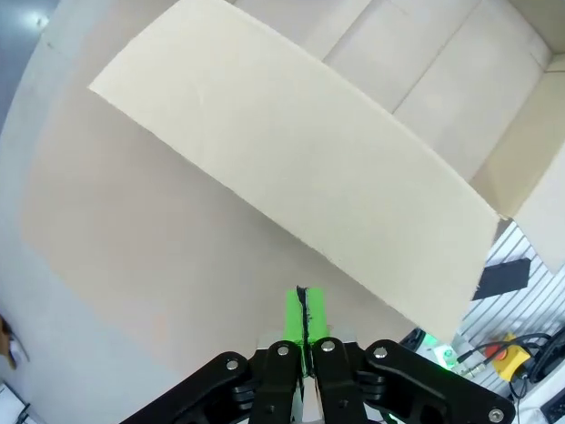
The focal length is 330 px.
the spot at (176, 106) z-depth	20 centimeters
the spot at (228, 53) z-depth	23 centimeters
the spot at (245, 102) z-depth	22 centimeters
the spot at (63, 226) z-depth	42 centimeters
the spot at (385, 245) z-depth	22 centimeters
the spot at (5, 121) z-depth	132 centimeters
